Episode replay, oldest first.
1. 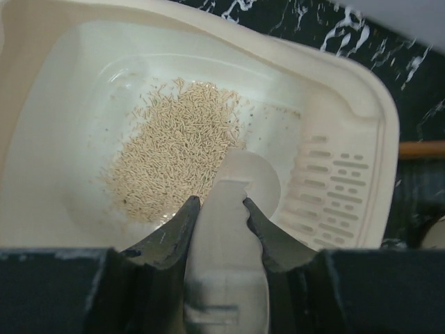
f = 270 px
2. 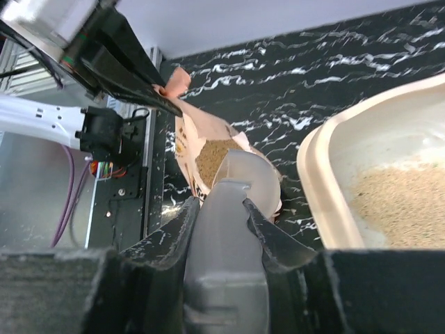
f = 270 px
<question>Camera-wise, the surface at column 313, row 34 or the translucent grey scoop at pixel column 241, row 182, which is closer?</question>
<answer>translucent grey scoop at pixel column 241, row 182</answer>
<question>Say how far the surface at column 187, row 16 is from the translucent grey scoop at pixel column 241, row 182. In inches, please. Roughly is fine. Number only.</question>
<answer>24</answer>
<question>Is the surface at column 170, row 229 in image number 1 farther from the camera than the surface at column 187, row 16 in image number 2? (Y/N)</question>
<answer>N.</answer>
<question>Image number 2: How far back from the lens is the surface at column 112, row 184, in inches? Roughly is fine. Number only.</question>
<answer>23</answer>
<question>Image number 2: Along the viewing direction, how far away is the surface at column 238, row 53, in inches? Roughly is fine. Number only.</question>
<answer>25</answer>
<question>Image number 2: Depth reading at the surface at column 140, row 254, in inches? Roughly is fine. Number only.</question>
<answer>3</answer>
